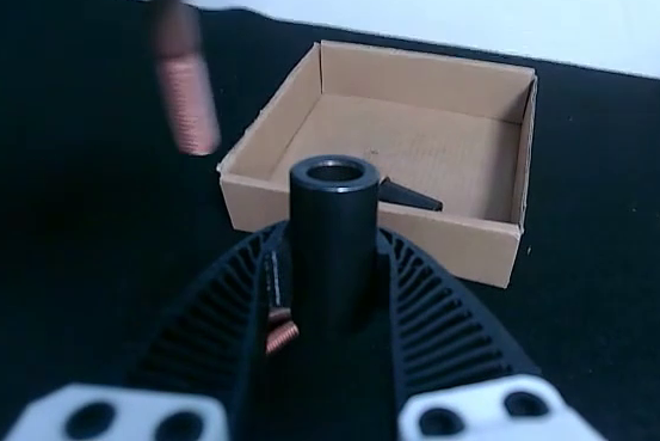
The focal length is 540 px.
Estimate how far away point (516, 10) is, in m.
0.436
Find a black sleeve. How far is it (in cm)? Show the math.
Pixel: (333, 226)
Edge pixels: (328, 331), (336, 156)
Apparent size = sqrt((336 - 328)^2 + (331 - 156)^2) = 175 px
Actual size ≈ 3.9 cm
Depth = focal length * actual size / apparent size = 540 * 3.9 / 175 = 12.0 cm
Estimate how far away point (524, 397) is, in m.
0.077
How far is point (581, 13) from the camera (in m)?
0.420
